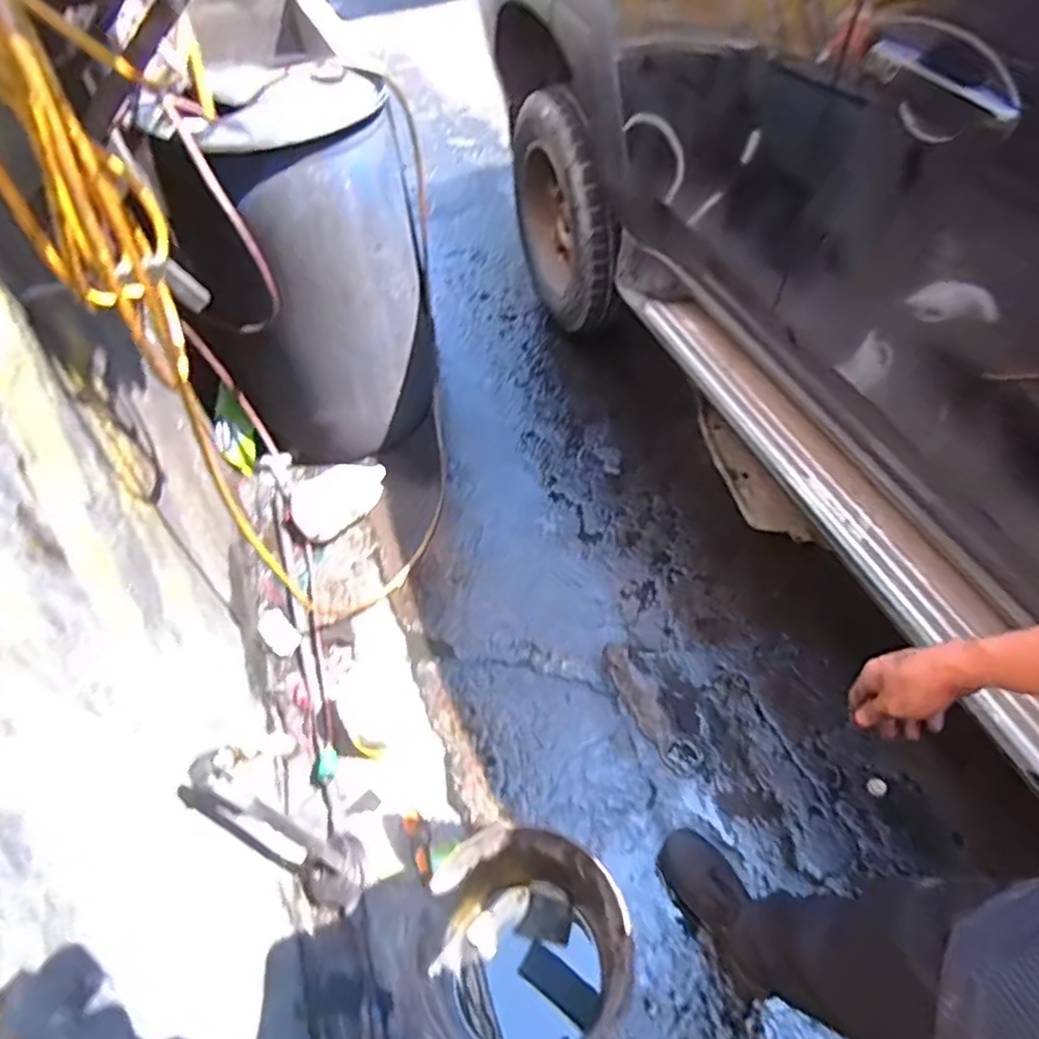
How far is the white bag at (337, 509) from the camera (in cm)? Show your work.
Edges: (289, 492), (383, 492)
Physical span ≈ 25.1 cm
Span in pixels = 383 - 289 = 94 px
Focal length ≈ 660 px
Depth = focal length × physical span / span in pixels = 660 × 25.1 / 94 = 176.2 cm
